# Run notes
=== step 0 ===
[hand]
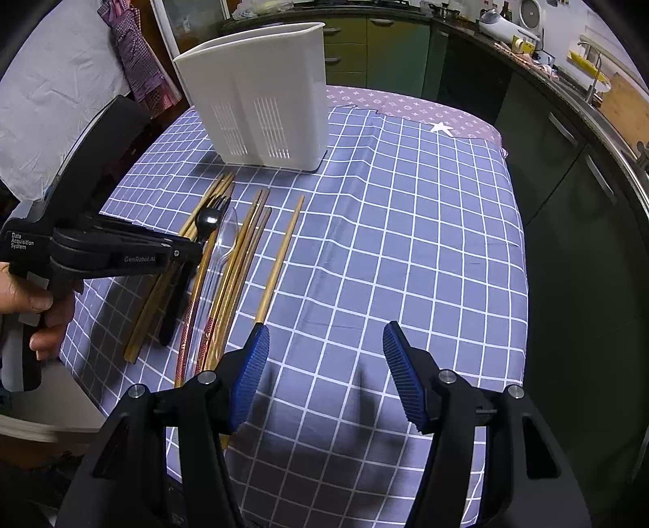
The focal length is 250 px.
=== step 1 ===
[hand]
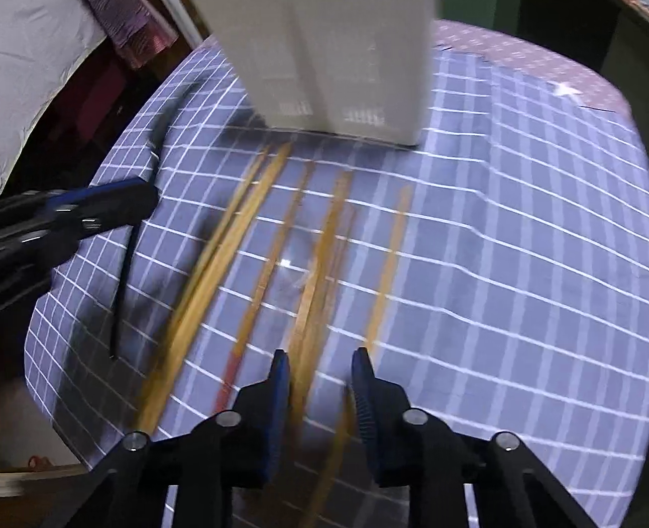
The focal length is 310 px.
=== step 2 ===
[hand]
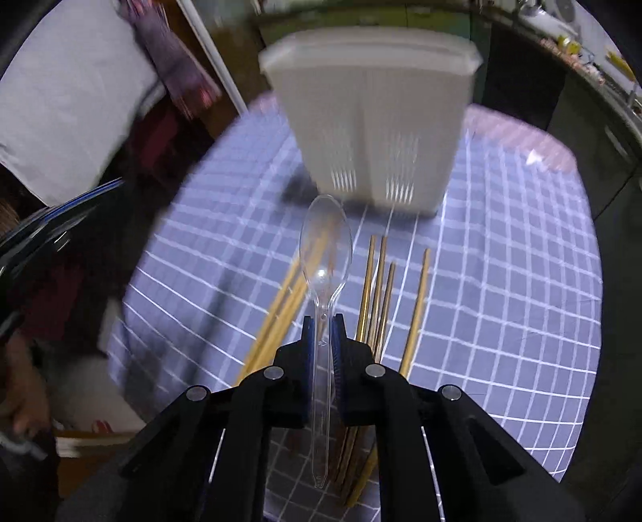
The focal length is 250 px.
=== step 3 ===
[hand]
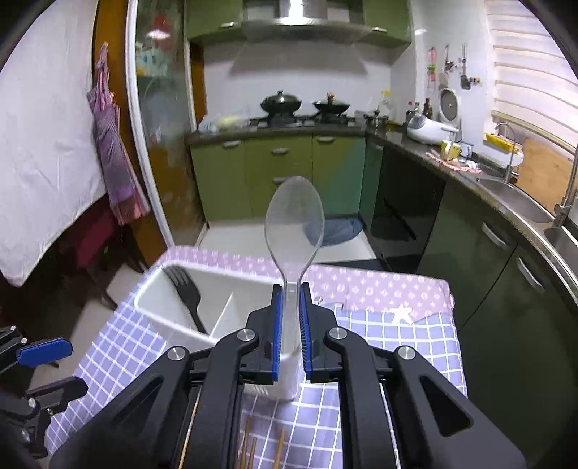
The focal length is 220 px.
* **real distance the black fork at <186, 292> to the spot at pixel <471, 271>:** 83.9 cm
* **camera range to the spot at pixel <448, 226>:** 70.9 cm
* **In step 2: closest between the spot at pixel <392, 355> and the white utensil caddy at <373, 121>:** the white utensil caddy at <373, 121>
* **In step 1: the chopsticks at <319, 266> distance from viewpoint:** 19.4 cm
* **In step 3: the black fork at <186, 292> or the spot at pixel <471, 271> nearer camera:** the black fork at <186, 292>
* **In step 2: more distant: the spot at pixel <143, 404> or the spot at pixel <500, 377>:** the spot at pixel <143, 404>
